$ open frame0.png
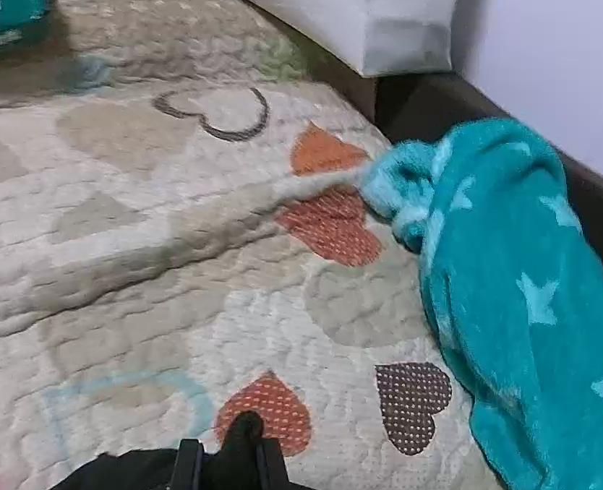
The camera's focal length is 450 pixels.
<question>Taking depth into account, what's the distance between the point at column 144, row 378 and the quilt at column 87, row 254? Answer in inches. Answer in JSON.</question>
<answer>{"value_in": 3.4}</answer>
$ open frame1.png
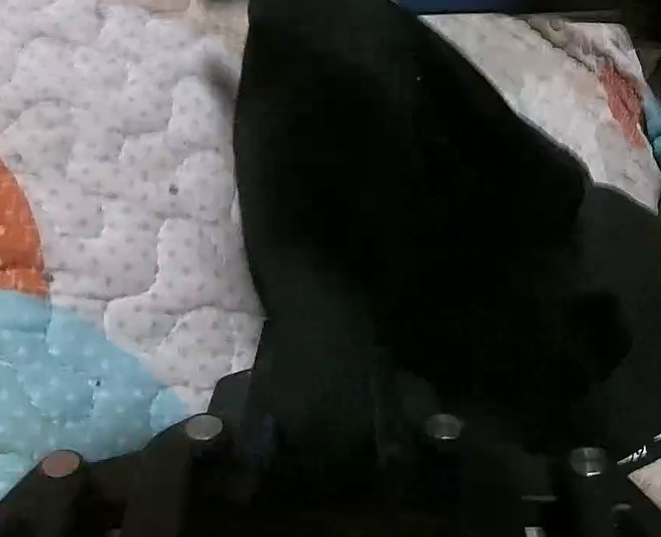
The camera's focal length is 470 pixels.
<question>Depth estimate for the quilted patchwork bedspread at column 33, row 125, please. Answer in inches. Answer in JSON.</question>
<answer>{"value_in": 3.8}</answer>
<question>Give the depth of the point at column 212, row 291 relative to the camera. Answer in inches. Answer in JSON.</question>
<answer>{"value_in": 4.6}</answer>
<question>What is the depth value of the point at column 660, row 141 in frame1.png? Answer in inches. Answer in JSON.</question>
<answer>{"value_in": 14.2}</answer>
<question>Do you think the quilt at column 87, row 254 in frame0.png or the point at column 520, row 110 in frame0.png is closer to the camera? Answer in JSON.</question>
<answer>{"value": "quilt at column 87, row 254 in frame0.png"}</answer>
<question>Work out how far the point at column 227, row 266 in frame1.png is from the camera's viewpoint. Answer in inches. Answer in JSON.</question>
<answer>{"value_in": 4.8}</answer>
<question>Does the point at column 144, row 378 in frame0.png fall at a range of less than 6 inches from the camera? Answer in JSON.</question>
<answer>{"value": false}</answer>
